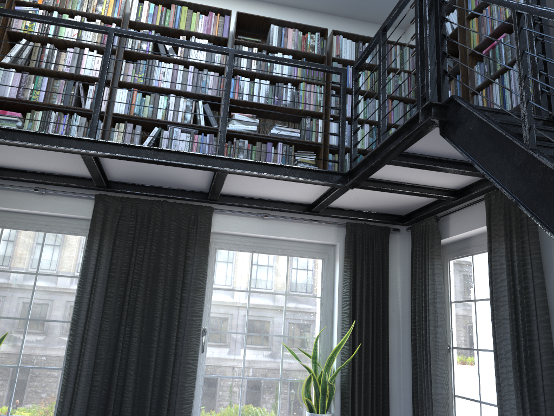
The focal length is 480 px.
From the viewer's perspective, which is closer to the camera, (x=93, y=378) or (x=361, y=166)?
(x=361, y=166)

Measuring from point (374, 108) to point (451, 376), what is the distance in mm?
2310

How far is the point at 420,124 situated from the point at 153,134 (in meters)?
2.27

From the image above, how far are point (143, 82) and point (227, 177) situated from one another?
3.73 feet

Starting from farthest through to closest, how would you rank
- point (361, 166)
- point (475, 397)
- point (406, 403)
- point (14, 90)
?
point (406, 403) > point (14, 90) > point (475, 397) > point (361, 166)

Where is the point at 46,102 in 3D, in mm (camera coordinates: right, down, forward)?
(-1797, -676, 3743)

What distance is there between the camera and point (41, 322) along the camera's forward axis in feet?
12.1

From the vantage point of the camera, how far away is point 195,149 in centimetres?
391

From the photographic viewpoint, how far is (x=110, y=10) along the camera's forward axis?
4.05 metres

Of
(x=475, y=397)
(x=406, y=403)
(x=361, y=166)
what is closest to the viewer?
(x=361, y=166)

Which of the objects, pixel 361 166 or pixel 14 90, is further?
pixel 14 90

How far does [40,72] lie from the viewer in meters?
3.82

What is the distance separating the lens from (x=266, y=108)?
4170 mm

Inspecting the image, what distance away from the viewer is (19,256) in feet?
12.4

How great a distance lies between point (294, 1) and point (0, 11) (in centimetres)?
260

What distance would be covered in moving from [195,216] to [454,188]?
202 cm

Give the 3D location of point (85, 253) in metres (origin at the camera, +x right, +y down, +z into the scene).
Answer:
(-1.47, 0.50, 3.69)

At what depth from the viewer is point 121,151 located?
309 centimetres

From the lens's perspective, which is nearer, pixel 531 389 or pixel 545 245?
pixel 531 389

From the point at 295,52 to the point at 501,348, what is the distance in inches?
114

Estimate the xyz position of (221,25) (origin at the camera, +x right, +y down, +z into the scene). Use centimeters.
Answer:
(-50, -144, 425)

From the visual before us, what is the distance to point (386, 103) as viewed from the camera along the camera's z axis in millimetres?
2946

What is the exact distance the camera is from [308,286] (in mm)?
4202
